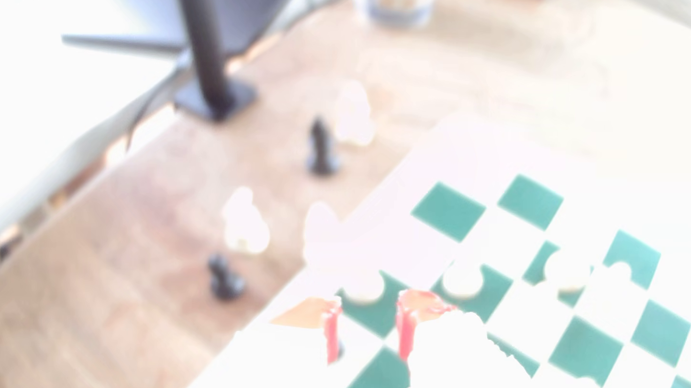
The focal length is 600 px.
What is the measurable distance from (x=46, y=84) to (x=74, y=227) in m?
0.136

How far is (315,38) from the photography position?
399 mm

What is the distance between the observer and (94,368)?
0.863 feet

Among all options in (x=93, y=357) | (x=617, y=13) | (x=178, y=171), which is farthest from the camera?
(x=617, y=13)

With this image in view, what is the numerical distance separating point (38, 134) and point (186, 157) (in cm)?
11.7

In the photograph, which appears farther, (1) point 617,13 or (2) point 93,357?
(1) point 617,13

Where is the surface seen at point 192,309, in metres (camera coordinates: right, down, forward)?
(-0.077, 0.058, 0.284)

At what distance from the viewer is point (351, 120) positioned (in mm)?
351

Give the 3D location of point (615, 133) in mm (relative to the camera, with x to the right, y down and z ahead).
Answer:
(176, -39, 347)

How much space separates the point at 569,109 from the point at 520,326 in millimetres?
159

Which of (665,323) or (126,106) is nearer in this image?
(665,323)

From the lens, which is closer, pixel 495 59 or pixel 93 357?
pixel 93 357

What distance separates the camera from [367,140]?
0.344 metres

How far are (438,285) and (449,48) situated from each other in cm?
18.0

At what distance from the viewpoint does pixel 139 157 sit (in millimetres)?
341

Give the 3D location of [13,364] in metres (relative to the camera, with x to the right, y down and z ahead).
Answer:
(-0.181, 0.094, 0.261)

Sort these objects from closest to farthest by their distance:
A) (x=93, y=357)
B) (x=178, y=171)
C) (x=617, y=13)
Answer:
(x=93, y=357) < (x=178, y=171) < (x=617, y=13)

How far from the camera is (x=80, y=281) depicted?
0.292m

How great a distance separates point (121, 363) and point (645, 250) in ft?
0.947

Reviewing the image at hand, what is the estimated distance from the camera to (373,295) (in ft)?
0.939

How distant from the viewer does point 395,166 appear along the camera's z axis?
333 mm

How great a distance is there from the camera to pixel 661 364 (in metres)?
0.254

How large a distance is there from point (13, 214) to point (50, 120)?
0.244 feet
